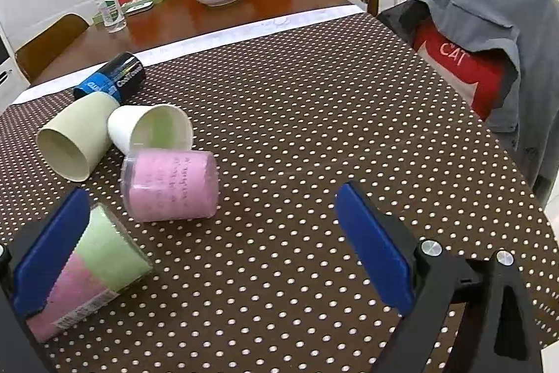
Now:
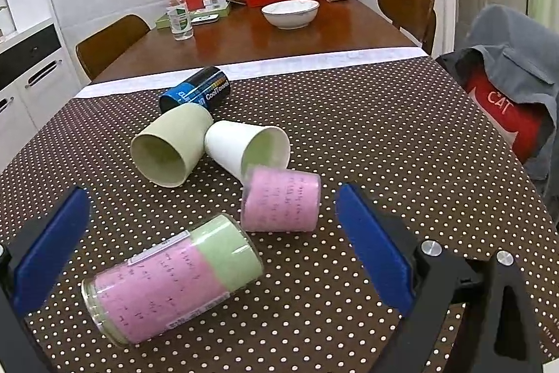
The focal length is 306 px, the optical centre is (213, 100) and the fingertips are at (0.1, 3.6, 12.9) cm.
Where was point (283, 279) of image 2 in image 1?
[182, 273]
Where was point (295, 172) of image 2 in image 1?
[186, 152]
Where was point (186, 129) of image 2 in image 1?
[85, 118]
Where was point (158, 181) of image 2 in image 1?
[69, 176]
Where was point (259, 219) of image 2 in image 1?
[146, 208]
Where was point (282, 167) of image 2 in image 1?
[185, 148]
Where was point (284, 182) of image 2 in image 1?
[168, 164]
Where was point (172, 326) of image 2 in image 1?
[63, 325]
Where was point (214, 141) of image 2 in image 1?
[113, 128]
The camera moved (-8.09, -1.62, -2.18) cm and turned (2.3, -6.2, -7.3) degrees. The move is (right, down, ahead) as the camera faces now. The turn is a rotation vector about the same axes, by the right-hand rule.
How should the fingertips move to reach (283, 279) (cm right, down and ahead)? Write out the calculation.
Match in image 1: (182, 273)
Lens distortion: too large to triangulate
Depth by eye: about 23.2 cm
Right of the camera: about 6.2 cm
Down from the camera: about 15.8 cm
From the fingertips = (right, down, depth) - fingertips = (6.2, 15.8, 23.2) - (0.1, 3.6, 12.9) = (6.1, 12.2, 10.3) cm
Between the fingers? no
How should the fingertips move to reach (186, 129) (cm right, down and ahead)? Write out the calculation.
Match in image 1: (85, 118)
Lens distortion: too large to triangulate
Depth by eye: about 36.9 cm
Right of the camera = (x - centre x) * depth / focal length = (186 - 213) * 36.9 / 306 = -3.3 cm
Down from the camera = (y - centre y) * depth / focal length = (129 - 100) * 36.9 / 306 = 3.5 cm
From the fingertips = (right, down, depth) - fingertips = (-3.3, 3.5, 36.9) - (0.1, 3.6, 12.9) = (-3.4, -0.1, 24.0) cm
Between the fingers? no
